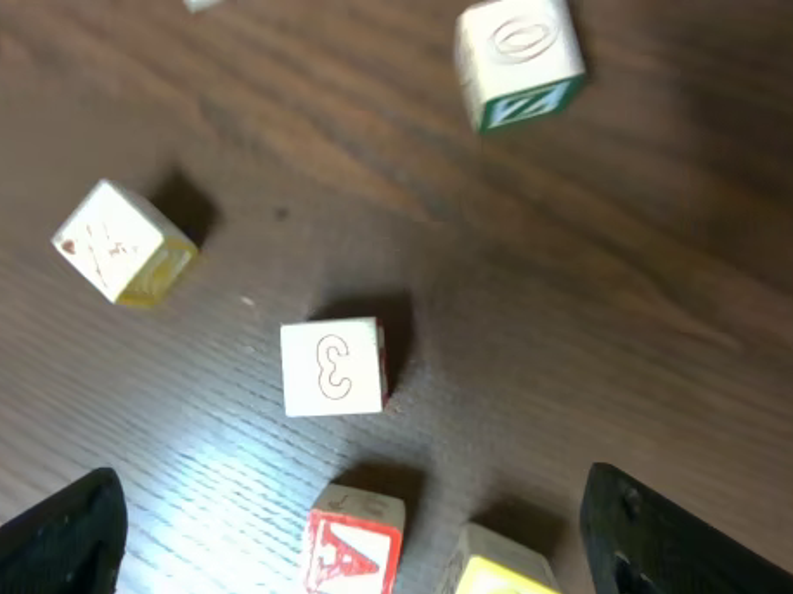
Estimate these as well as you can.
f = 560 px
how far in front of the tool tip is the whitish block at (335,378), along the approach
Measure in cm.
7.7 cm
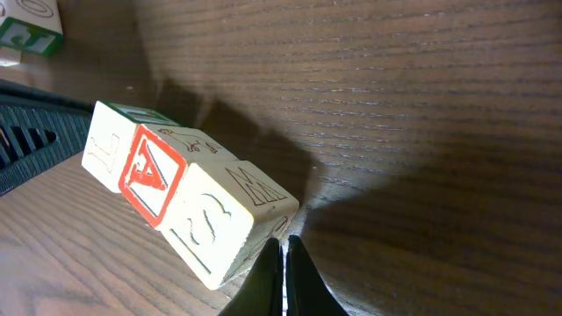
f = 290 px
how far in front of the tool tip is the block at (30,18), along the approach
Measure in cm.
12.4 cm
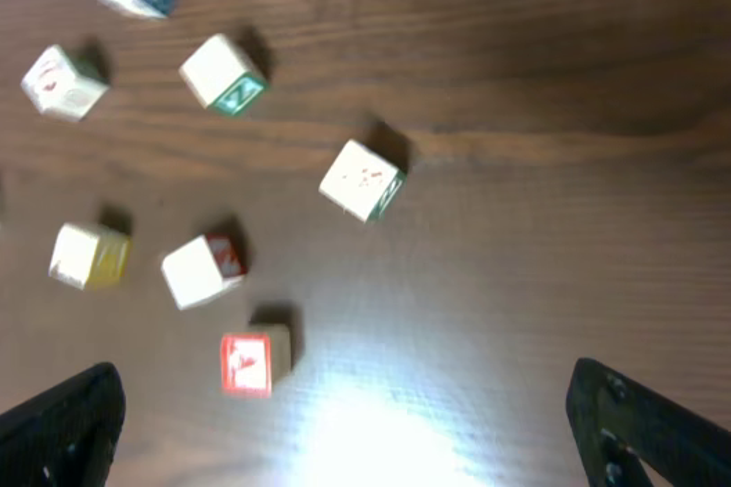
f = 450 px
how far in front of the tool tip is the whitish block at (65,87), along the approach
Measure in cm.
22.0 cm
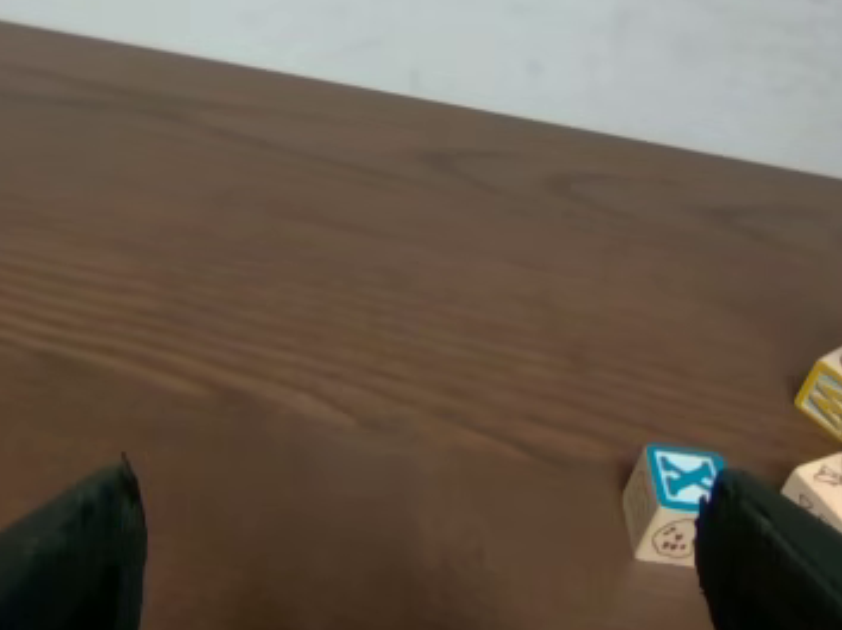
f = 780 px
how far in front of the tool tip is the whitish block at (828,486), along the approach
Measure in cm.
14.8 cm
